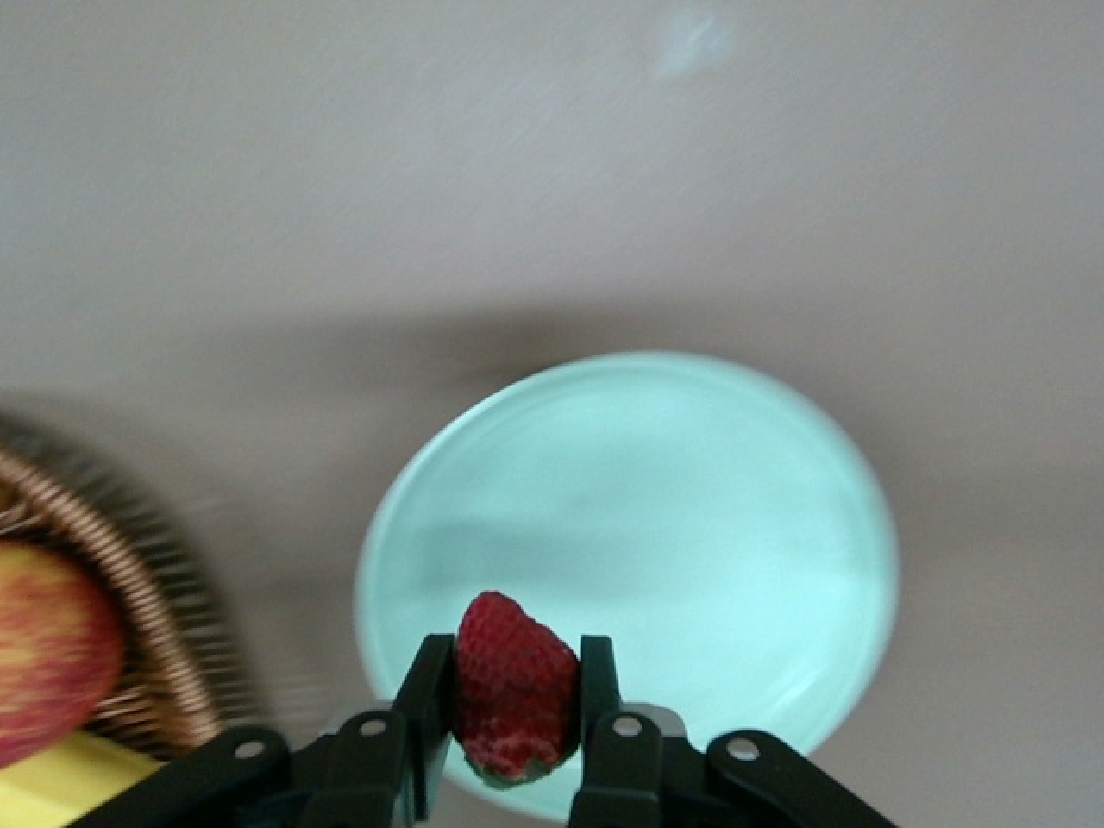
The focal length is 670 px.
The plate at <690, 520> is the target; the vertical direction the apple needs to travel in the image is up.
Since the strawberry at <513, 685> won't move, the plate at <690, 520> must go to the left in the image to meet it.
the apple is the destination; in depth from the camera, the strawberry at <513, 685> goes farther
For the apple to get to the strawberry at <513, 685>, it must be dragged across the image to the right.
toward the plate at <690, 520>, the camera-relative depth direction for the strawberry at <513, 685>: farther
Along the image's vertical axis, the strawberry at <513, 685> is displaced from the plate at <690, 520> in this direction: down.
